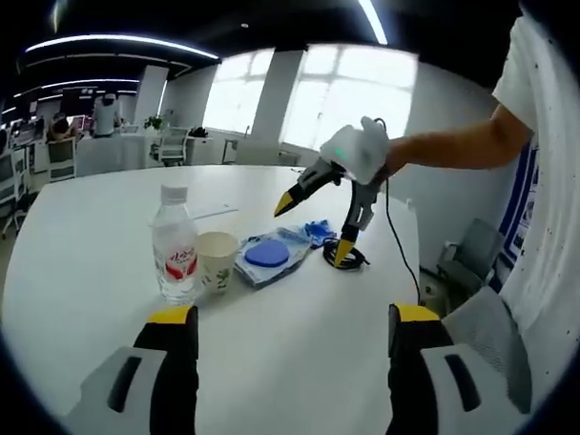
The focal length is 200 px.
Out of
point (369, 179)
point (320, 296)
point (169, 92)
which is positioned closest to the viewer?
point (369, 179)

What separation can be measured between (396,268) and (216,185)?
2.381ft

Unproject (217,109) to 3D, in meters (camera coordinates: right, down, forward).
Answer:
(-1.609, -2.374, 3.742)

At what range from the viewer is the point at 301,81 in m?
2.581

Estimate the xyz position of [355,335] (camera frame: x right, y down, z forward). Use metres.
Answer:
(0.103, 0.186, 0.266)

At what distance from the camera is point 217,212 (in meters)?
0.559

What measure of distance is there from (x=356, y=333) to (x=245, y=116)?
380.7 cm

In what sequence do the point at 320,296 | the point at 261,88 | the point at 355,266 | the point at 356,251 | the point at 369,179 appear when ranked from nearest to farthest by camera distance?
the point at 369,179 → the point at 320,296 → the point at 355,266 → the point at 356,251 → the point at 261,88

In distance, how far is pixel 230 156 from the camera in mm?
3238

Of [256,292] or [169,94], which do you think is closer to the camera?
[256,292]

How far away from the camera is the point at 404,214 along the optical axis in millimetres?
1216

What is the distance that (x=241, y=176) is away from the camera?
1.048 meters

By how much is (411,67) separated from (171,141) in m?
3.654

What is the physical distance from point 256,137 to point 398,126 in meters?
2.238

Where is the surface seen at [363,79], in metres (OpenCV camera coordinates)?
(0.974, -1.841, 2.081)

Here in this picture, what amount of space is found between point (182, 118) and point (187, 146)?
8.168 ft

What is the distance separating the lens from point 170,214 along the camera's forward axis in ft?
0.625

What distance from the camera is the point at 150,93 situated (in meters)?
3.683

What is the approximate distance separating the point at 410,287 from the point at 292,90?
10.152ft

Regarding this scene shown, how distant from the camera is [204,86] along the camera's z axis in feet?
12.635

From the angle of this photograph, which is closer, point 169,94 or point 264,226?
point 264,226

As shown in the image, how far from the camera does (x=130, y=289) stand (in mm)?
224

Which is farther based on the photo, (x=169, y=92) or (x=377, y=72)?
(x=169, y=92)
